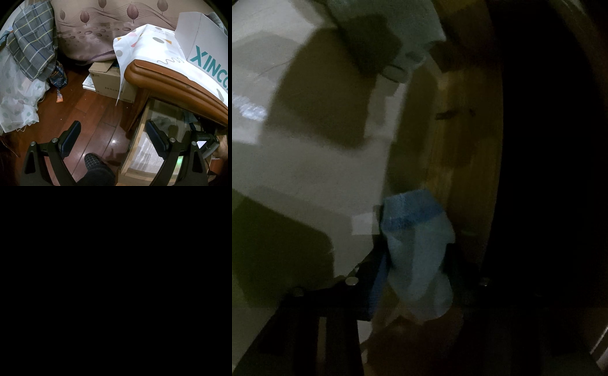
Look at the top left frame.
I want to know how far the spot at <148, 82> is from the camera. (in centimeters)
About 10.9 centimeters from the camera.
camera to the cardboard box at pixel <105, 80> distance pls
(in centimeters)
I'd estimate 50.9 centimeters.
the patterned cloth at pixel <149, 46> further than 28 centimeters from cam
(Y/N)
N
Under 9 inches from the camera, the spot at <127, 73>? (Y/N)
Y
